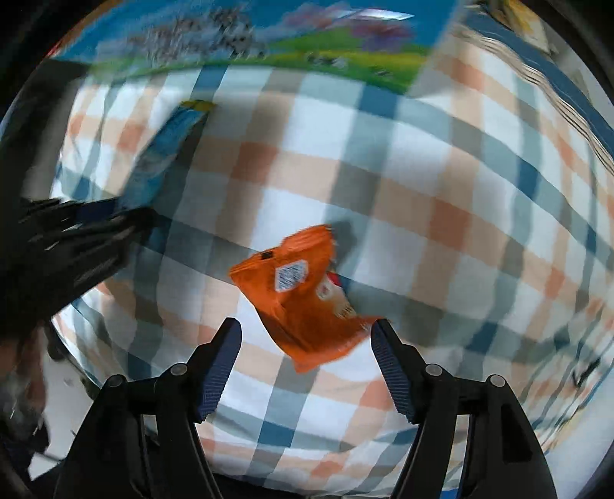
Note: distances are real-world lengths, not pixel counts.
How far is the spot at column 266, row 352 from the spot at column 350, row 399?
About 7.9 centimetres.
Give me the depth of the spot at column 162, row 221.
About 16.1 centimetres.
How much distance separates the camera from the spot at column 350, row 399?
About 16.6 centimetres.
